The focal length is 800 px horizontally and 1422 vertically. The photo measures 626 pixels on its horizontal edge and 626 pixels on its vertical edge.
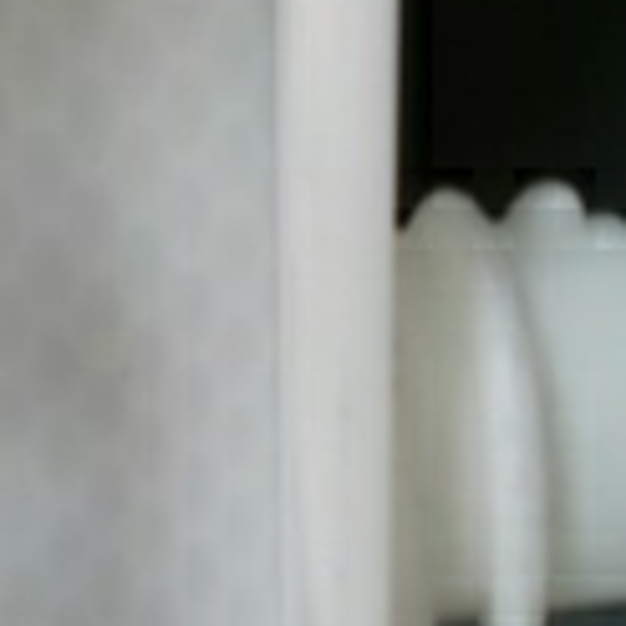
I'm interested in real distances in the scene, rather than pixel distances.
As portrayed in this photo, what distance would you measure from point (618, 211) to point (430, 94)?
2.7cm

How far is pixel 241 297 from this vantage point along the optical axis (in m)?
0.11

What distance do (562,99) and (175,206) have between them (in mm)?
51

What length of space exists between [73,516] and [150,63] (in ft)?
0.12

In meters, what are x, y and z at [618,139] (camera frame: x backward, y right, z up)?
(-0.107, 0.040, 0.013)

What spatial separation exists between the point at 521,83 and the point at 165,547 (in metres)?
0.06

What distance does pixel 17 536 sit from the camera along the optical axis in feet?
0.36

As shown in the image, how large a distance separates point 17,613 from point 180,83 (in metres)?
0.05

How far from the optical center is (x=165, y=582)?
0.373 feet

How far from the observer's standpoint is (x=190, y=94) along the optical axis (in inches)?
4.15

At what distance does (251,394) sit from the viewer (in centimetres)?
11.2

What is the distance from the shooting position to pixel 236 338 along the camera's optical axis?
0.11m

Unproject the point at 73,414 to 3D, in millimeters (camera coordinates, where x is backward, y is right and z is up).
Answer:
(-109, -33, -8)

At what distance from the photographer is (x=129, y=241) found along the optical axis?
10.7 cm

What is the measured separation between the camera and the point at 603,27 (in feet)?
0.34

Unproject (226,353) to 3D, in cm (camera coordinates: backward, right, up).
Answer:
(-11.1, -1.2, -0.3)

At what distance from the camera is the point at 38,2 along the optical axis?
10.1 centimetres
